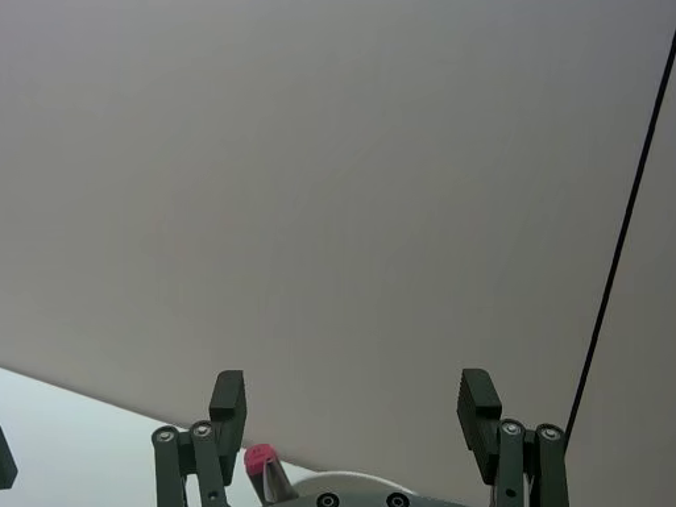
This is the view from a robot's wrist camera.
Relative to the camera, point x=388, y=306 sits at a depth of 0.43 metres.
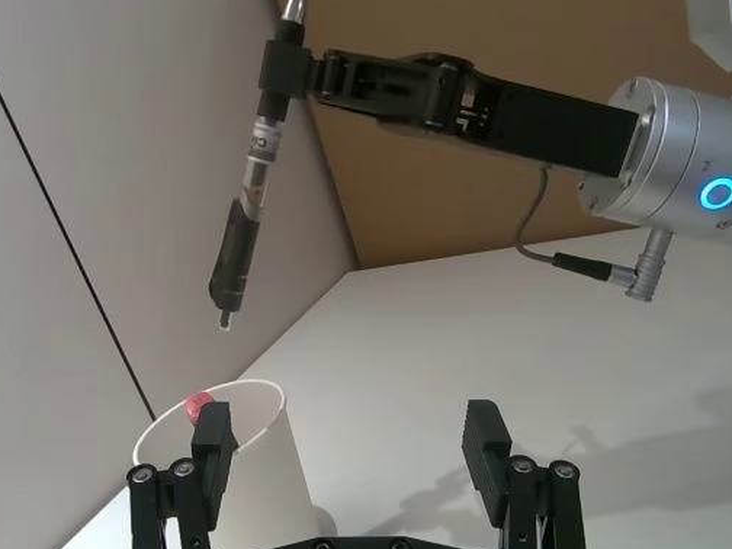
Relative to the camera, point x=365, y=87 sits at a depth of 0.21 metres.
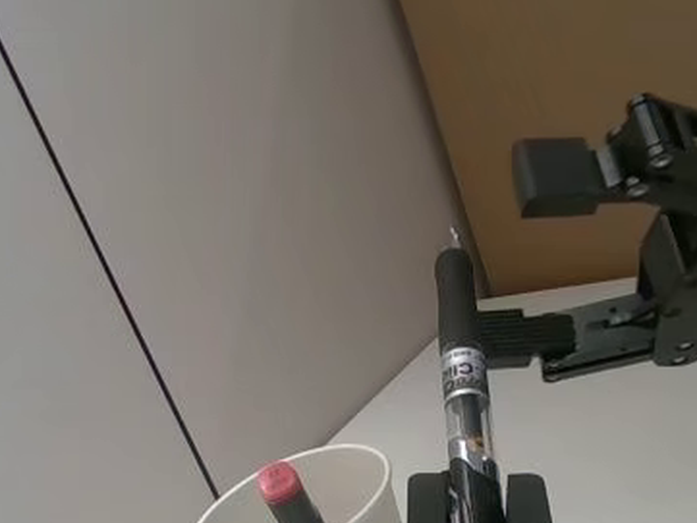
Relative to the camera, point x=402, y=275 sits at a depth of 0.79 metres.
